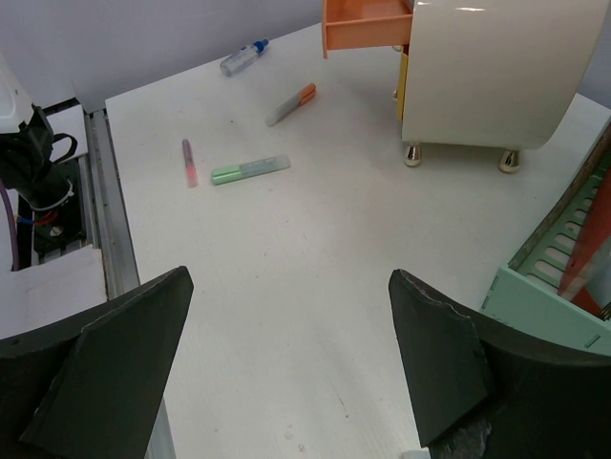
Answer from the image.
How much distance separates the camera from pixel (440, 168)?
In this image, the depth of pixel (440, 168) is roughly 51.5 cm.

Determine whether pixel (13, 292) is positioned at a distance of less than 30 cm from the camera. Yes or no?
no

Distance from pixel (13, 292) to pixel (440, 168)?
Between pixel (440, 168) and pixel (13, 292), the distance is 59.3 cm.

